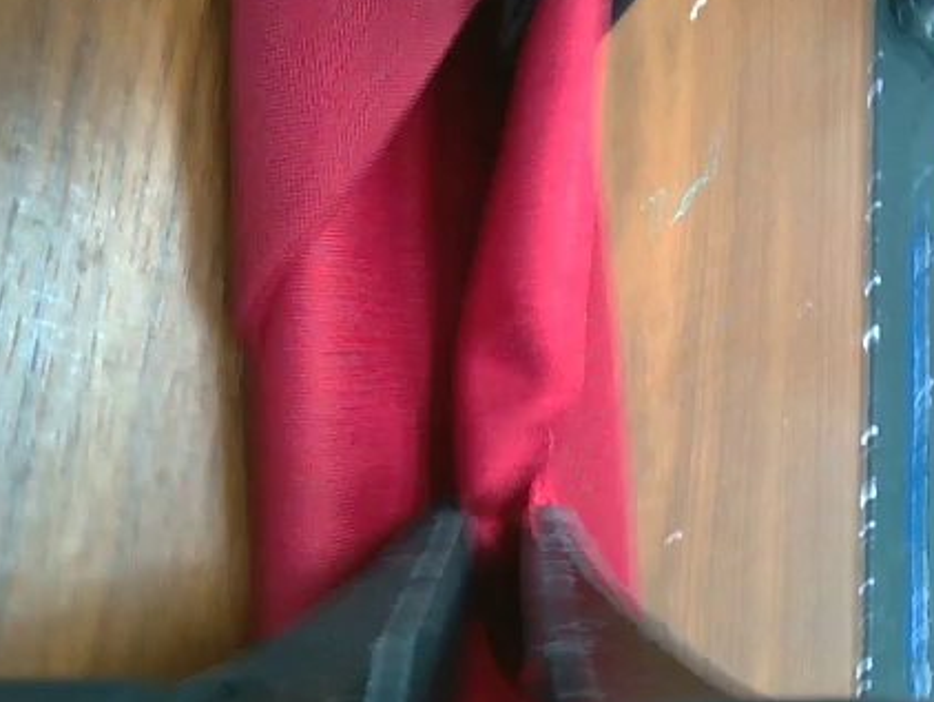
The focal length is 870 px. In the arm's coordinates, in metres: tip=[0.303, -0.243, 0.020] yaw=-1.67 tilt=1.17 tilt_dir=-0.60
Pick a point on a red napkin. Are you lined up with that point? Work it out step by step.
Red napkin: pixel (426, 319)
Going straight down, the gripper lands at: (450, 521)
Error right in the picture ~ -0.014 m
Error up in the picture ~ 0.035 m
Picture right, in the arm's axes = (cos(yaw), sin(yaw)) = (cos(-1.67), sin(-1.67)) = (-0.099, -0.995)
Picture up, in the arm's axes = (-sin(yaw), cos(yaw)) = (0.995, -0.099)
Move = error right * picture right + error up * picture up = -0.014 * (-0.099, -0.995) + 0.035 * (0.995, -0.099) = (0.036, 0.010) m
Goal = tip + move = (0.303, -0.243) + (0.036, 0.010) = (0.339, -0.233) m
Length of the move = sqrt(0.036**2 + 0.010**2) = 0.037 m
Lined up (within 0.02 m)? 0.037 >= 0.02, so no
